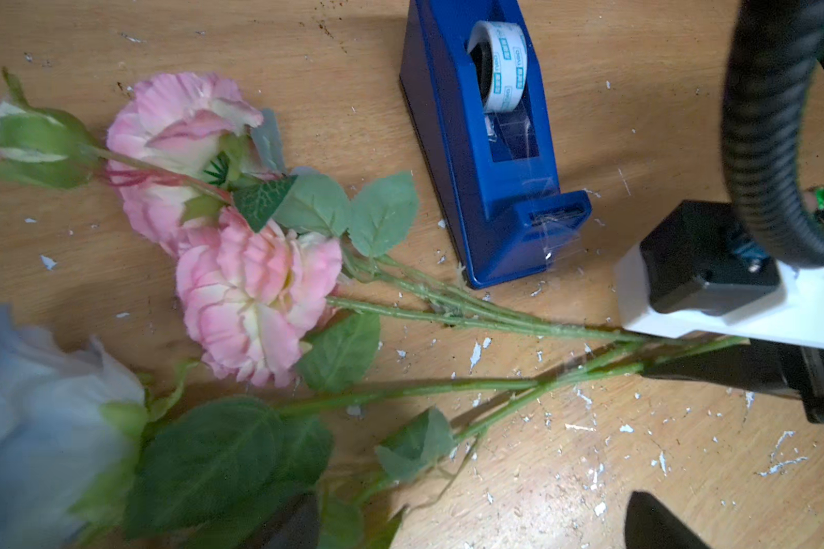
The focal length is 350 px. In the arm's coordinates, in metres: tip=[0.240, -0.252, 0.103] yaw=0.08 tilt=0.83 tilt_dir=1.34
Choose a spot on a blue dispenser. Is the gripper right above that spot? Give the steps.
Blue dispenser: at (509, 214)
Where the gripper would land: (412, 477)
Offset right in the image ≈ 0.033 m
Offset up in the image ≈ 0.111 m
Image right, in the arm's axes = (cos(yaw), sin(yaw)) = (cos(0.08), sin(0.08)) = (0.997, 0.080)
Image up, in the arm's axes = (-sin(yaw), cos(yaw)) = (-0.080, 0.997)
Move = offset right × image right + offset up × image up = 0.033 × (0.997, 0.080) + 0.111 × (-0.080, 0.997) = (0.024, 0.113) m
New position = tip + move = (0.240, -0.252) + (0.024, 0.113) = (0.264, -0.139) m
Distance to move = √(0.024² + 0.113²) = 0.116 m
Lined up (within 0.02 m)? 0.116 ≥ 0.02, so no
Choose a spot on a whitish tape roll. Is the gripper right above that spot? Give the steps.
Whitish tape roll: at (502, 35)
Where the gripper would land: (412, 477)
Offset right in the image ≈ 0.023 m
Offset up in the image ≈ 0.193 m
Image right, in the arm's axes = (cos(yaw), sin(yaw)) = (cos(0.08), sin(0.08)) = (0.997, 0.080)
Image up, in the arm's axes = (-sin(yaw), cos(yaw)) = (-0.080, 0.997)
Move = offset right × image right + offset up × image up = 0.023 × (0.997, 0.080) + 0.193 × (-0.080, 0.997) = (0.007, 0.194) m
New position = tip + move = (0.240, -0.252) + (0.007, 0.194) = (0.247, -0.058) m
Distance to move = √(0.007² + 0.194²) = 0.194 m
Lined up (within 0.02 m)? 0.194 ≥ 0.02, so no
